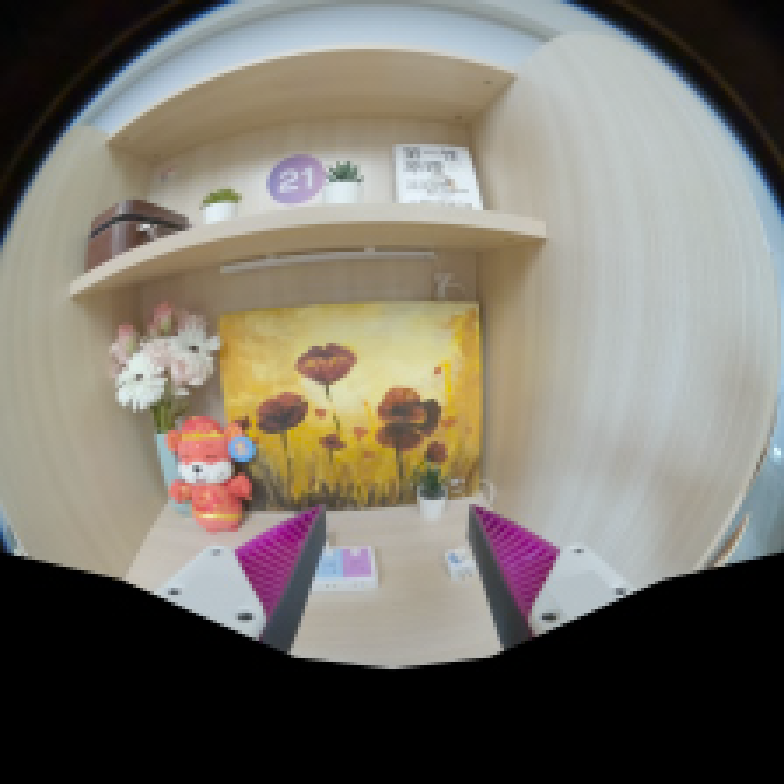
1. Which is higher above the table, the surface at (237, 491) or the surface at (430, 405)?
surface at (430, 405)
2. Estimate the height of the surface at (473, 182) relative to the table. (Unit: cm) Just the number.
63.8
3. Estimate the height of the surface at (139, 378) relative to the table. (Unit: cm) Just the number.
32.6
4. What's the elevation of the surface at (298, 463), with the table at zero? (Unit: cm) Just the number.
11.5
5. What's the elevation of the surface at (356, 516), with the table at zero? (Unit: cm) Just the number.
0.0
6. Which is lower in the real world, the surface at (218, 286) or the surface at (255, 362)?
surface at (255, 362)
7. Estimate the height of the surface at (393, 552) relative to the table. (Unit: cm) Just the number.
0.0
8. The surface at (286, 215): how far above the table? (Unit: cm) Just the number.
51.7
